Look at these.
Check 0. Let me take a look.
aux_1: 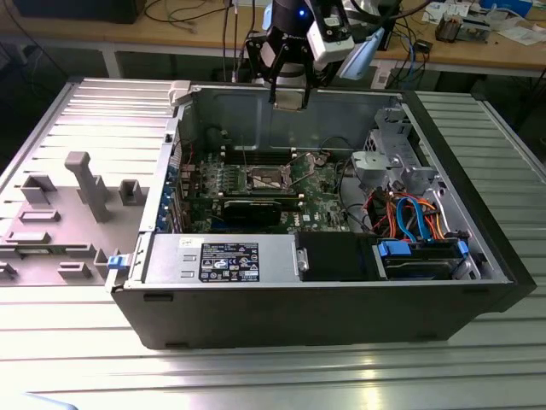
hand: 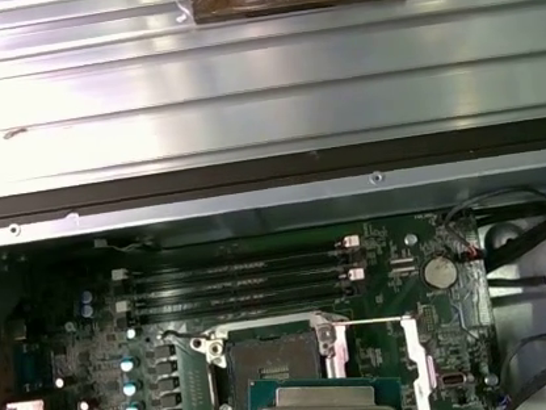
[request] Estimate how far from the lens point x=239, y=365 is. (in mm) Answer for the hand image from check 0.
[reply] 325
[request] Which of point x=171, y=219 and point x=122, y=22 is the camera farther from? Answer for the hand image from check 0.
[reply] point x=122, y=22
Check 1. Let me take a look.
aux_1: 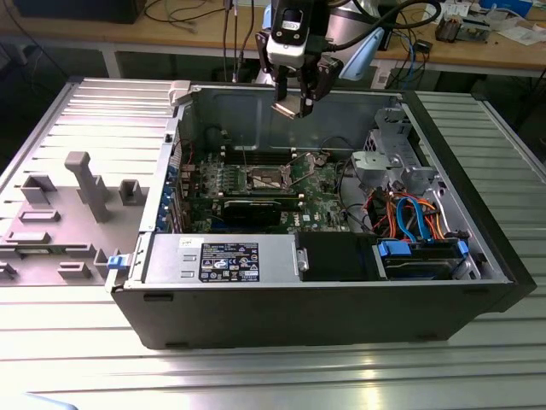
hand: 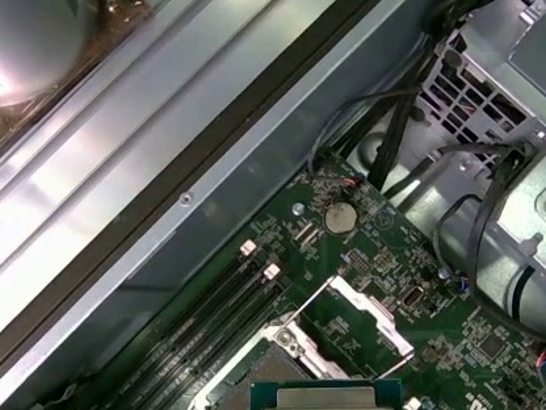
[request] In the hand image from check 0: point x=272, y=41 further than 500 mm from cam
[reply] No
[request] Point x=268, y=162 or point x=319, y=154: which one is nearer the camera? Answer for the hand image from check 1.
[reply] point x=268, y=162
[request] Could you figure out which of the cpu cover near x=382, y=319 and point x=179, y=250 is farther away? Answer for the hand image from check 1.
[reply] cpu cover near x=382, y=319
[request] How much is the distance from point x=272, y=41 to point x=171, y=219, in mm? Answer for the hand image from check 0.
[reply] 236
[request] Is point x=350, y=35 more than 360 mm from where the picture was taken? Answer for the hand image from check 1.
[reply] No
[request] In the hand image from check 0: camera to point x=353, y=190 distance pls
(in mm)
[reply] 193
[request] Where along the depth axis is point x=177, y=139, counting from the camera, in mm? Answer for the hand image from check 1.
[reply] 372
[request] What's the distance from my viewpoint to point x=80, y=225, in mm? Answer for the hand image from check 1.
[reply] 368
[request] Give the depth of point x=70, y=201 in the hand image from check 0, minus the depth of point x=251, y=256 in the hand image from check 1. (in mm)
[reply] -129
